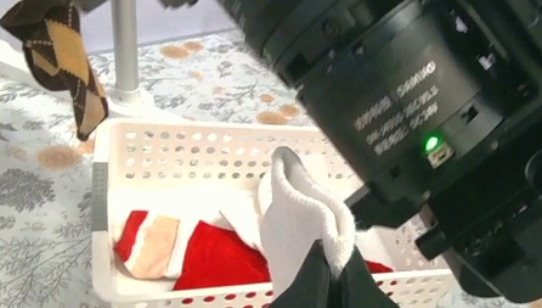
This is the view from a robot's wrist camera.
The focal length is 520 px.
From the camera, how far is the surface at [23, 138]?
a: 54.9 in b: 23.2 in c: 35.7 in d: 84.6 in
b

Distance, the surface at [422, 80] to the surface at [365, 1]?
a: 1.7 in b: 1.1 in c: 0.5 in d: 0.7 in
b

Along the viewing direction, how far away is the surface at [258, 191]?
a: 21.8 in b: 14.0 in
a

Give me the range from the camera to the surface at [229, 115].
a: 44.9 in b: 27.6 in
b

